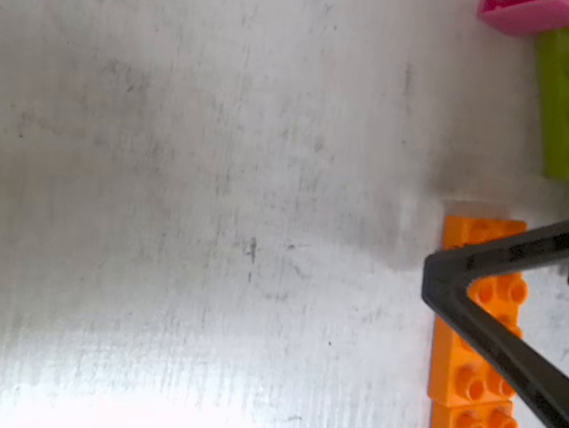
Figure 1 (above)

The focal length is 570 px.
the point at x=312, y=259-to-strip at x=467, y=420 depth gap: 1.1 inches.
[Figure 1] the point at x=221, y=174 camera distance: 6.7 inches.
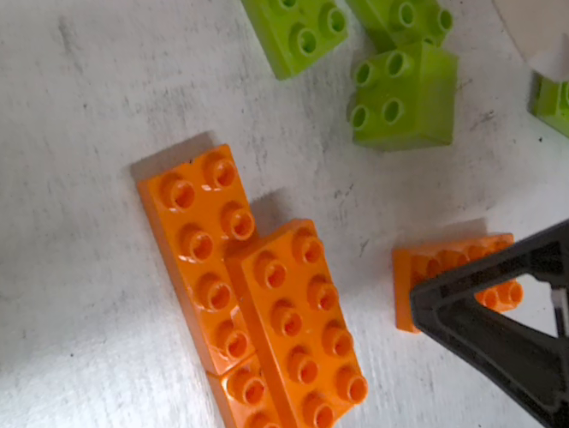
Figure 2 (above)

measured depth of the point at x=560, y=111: 11.5 inches.
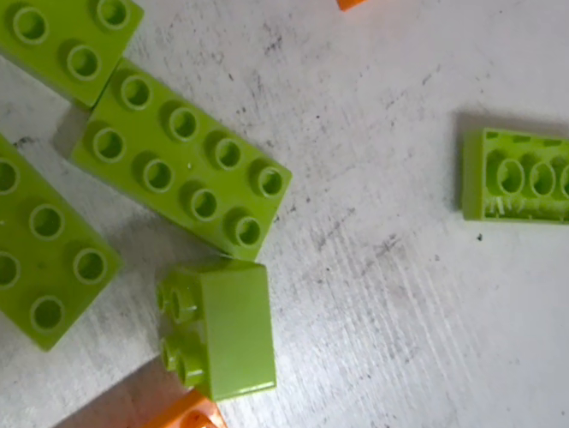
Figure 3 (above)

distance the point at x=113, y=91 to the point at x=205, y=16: 1.6 inches.
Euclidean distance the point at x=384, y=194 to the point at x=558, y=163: 3.0 inches.
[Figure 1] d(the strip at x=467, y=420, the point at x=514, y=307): 1.6 inches.
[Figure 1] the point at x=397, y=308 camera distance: 8.2 inches.
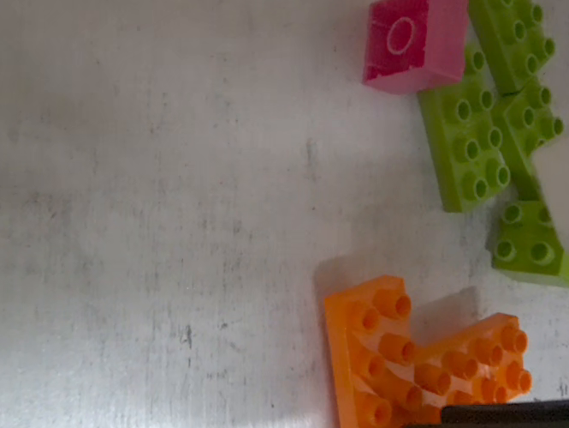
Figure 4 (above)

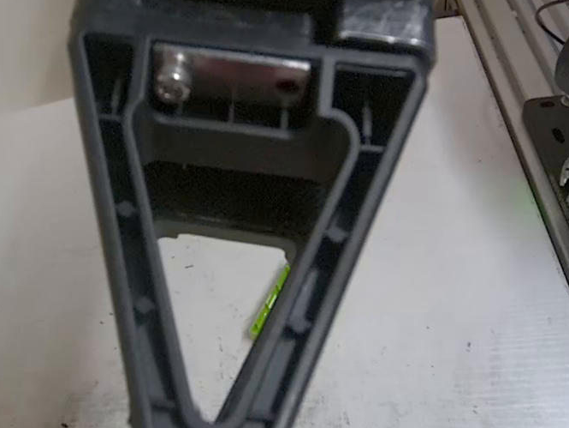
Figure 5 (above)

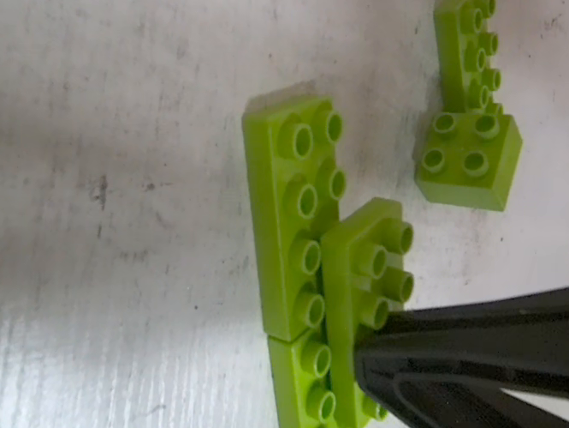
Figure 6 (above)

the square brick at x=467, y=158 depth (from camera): 9.3 inches.
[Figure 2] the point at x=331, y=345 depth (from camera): 7.6 inches.
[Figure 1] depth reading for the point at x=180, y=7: 6.2 inches.
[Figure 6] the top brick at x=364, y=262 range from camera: 6.8 inches.
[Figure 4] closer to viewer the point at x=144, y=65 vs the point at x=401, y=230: The point at x=144, y=65.
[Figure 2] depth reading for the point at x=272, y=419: 7.6 inches.
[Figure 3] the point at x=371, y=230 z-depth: 8.2 inches.
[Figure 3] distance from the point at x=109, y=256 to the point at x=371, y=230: 3.7 inches.
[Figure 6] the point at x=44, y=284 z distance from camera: 4.4 inches.
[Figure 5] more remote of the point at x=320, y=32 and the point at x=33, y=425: The point at x=33, y=425.
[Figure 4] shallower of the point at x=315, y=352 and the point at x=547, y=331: The point at x=315, y=352.
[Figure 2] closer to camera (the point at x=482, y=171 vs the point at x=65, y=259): The point at x=65, y=259.
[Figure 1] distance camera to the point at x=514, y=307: 8.8 inches.
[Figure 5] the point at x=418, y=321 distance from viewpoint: 15.8 inches.
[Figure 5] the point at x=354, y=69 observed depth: 4.2 inches.
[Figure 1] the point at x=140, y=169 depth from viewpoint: 6.1 inches.
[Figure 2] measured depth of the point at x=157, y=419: 7.0 inches.
